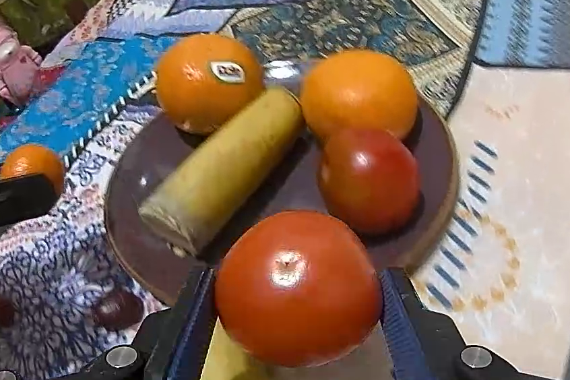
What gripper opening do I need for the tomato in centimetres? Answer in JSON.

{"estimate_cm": 4.2}

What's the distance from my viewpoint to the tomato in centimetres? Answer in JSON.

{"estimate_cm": 9.7}

